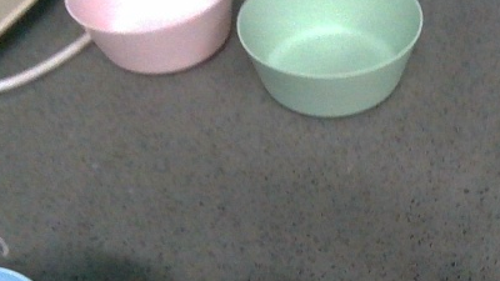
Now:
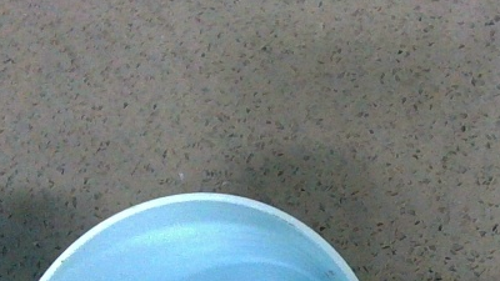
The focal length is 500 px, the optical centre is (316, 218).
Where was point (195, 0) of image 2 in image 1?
[266, 138]
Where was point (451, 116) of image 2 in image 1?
[445, 254]
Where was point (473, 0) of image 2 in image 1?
[470, 173]
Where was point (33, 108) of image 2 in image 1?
[129, 193]
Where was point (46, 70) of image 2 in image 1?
[145, 168]
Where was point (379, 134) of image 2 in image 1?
[389, 258]
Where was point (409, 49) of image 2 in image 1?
[420, 200]
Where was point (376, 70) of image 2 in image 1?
[394, 211]
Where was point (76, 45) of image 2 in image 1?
[171, 154]
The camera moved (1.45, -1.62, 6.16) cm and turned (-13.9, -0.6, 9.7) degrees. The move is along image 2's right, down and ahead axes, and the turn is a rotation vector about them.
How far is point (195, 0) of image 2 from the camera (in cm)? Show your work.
Match in image 1: (266, 138)
Lens distortion: small
Without the rotation = (266, 138) rotated by (13.9, 0.6, -9.7) degrees = (244, 17)
Disparity in x = 244 - 195 = 49 px
Pixels from centre = 244 - 316 = -72 px
Depth = (focal length * move right - pixels from centre * move ahead) / disparity = (500 * 1.45 - (-72) * 6.16) / 49 = (725 - (-443.52)) / 49 = 1168.52 / 49 = 23.8 cm
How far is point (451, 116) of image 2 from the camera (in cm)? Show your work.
Match in image 1: (445, 254)
Lens distortion: small
Without the rotation = (445, 254) rotated by (13.9, 0.6, -9.7) degrees = (447, 109)
Disparity in y = 109 - 116 = -7 px, too small to triangulate
Depth: about 19.8 cm
